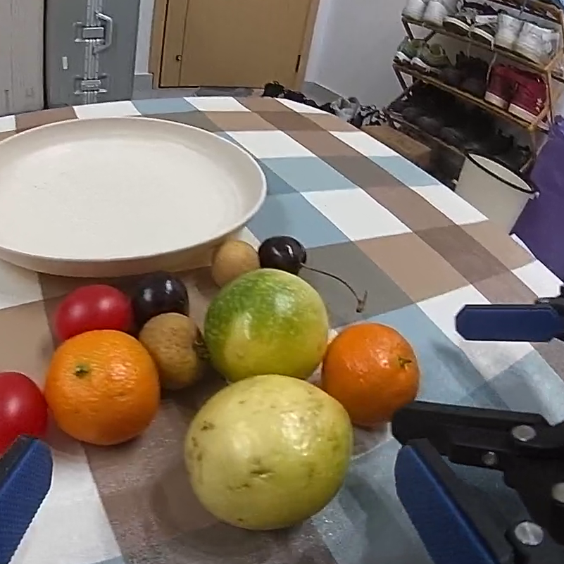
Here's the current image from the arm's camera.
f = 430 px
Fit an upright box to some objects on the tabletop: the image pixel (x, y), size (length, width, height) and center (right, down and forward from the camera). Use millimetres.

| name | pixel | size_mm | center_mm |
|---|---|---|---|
| green round fruit | [267, 452] | [46, 37, 47] | [-6, 58, 123] |

